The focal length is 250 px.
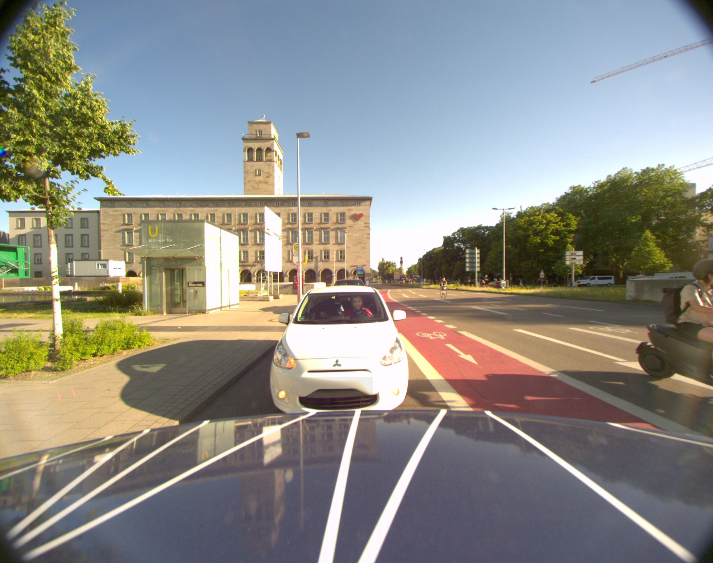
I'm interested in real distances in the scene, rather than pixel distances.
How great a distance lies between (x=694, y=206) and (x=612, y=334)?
76.9m

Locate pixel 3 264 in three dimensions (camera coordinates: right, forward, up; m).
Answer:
(-63.08, 45.68, 2.99)

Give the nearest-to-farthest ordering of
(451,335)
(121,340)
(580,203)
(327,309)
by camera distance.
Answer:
(327,309) → (121,340) → (451,335) → (580,203)

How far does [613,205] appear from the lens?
54415 mm

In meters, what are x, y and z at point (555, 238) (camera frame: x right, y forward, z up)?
(39.19, 49.54, 8.42)

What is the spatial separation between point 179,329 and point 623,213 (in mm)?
74846

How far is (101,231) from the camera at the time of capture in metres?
59.4

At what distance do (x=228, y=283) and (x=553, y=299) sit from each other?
20.1 m

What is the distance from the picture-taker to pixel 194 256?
11.0 m

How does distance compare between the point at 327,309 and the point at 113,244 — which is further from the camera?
the point at 113,244

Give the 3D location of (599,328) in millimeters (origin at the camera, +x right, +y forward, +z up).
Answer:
(7371, 7588, -1437)

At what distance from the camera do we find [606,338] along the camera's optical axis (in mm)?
6432

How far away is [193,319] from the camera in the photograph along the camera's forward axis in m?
10.6

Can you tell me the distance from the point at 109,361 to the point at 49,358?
101cm

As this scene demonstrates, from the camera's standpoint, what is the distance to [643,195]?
5513cm

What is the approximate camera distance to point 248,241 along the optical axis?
202 feet

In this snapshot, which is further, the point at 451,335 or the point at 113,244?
the point at 113,244

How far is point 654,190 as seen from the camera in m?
52.3

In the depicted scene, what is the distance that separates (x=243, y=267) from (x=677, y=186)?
91461 millimetres

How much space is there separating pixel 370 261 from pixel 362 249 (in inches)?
124

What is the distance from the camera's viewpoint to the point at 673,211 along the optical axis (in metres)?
50.7

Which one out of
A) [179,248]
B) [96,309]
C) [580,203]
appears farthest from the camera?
[580,203]
